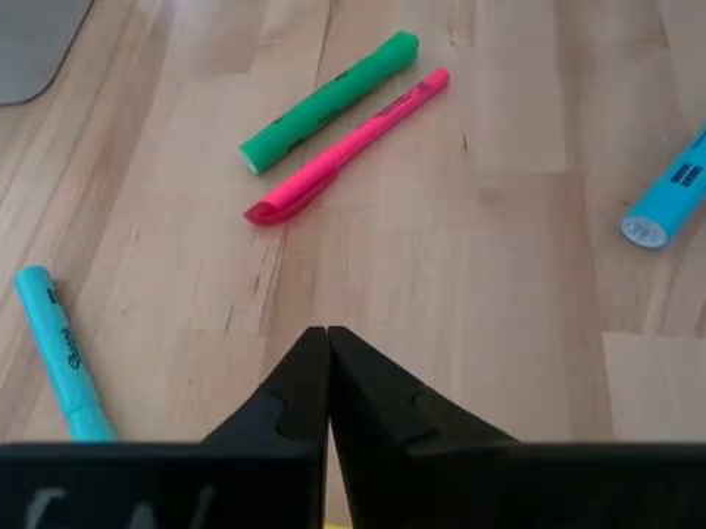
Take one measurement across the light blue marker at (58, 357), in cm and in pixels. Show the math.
Physical size ≈ 1.8 cm
Opposite edges: (44, 363), (80, 349)
Apparent size = √((80 − 44)² + (363 − 349)²) = 39 px
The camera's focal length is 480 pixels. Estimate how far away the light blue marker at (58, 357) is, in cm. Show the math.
Depth = focal length × physical size / apparent size = 480 × 1.8 / 39 = 22.2 cm
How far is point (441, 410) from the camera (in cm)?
6.7
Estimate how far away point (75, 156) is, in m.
0.315
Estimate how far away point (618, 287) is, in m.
0.194
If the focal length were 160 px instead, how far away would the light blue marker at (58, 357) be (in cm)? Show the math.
Depth = focal length × physical size / apparent size = 160 × 1.8 / 39 = 7.4 cm
